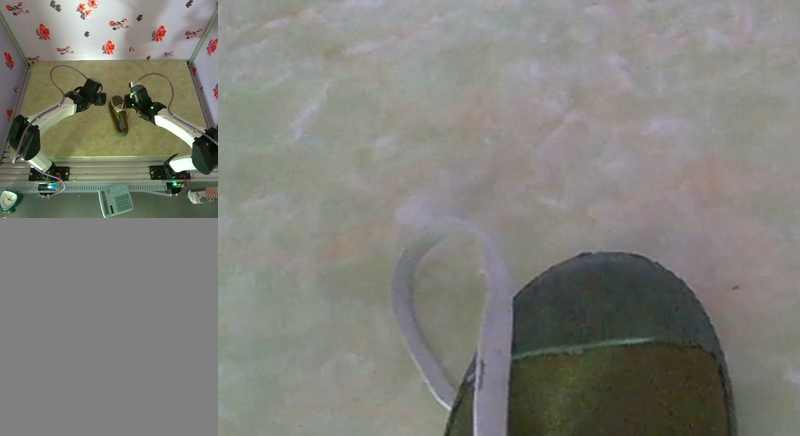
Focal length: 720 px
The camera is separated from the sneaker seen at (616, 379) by 22.7 cm.
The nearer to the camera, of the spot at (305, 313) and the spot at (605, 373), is the spot at (605, 373).
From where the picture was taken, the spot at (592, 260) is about 25.3 cm away.
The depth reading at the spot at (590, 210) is 30.6 cm.
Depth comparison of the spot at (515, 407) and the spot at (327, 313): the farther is the spot at (327, 313).
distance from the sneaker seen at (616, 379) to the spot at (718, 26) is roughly 18.5 cm
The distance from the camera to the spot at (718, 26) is 33.0 cm.
